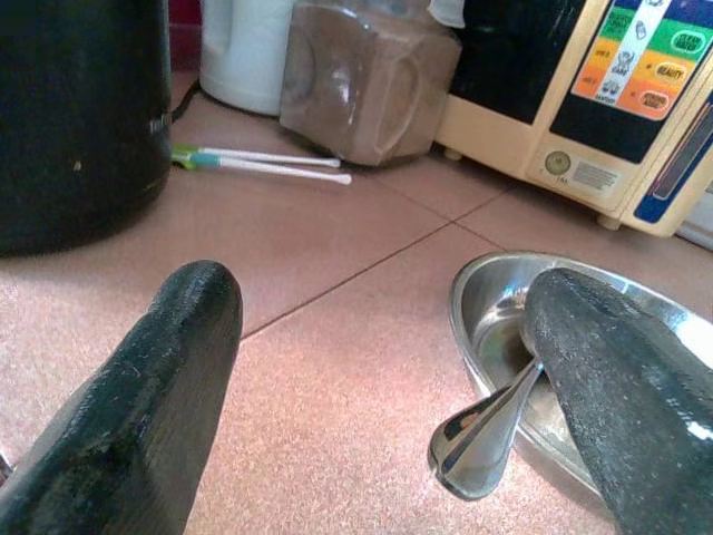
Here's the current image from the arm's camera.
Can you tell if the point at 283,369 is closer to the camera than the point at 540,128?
yes
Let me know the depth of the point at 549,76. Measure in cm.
34.6 centimetres
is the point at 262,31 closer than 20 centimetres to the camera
no
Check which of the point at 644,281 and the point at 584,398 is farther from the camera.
the point at 644,281
